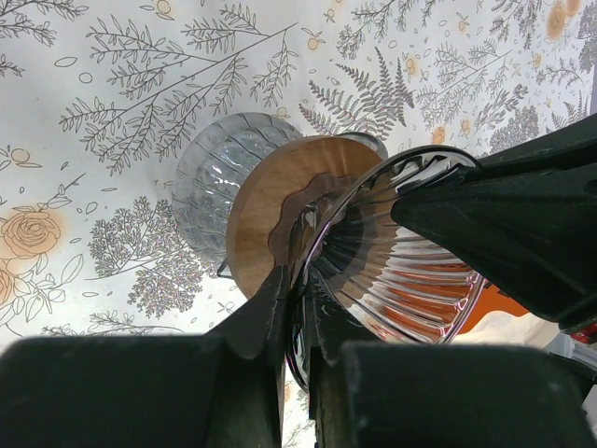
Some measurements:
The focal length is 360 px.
Query: which is deeper point (520, 320) or point (495, 133)
Result: point (495, 133)
Query: Quick one: depth of point (120, 73), in inches? Round it. Leave out the unit.
Result: 8
Query: Estimate depth: point (550, 26). Measure in inches. Round it. Leave out the unit.
Result: 17
Query: camera distance: point (570, 97) less than point (398, 307)? (yes/no)
Result: No.
Query: Is point (418, 175) at less than 9 inches from the camera? (yes/no)
Result: Yes.
Query: Checking: how far is point (120, 73) from point (418, 175), in inches? Round it. Leave out the unit.
Result: 7
Query: Roughly how far is point (495, 133) from point (398, 307) in the actual scene, in inches? Round it. Leave out the unit.
Result: 13
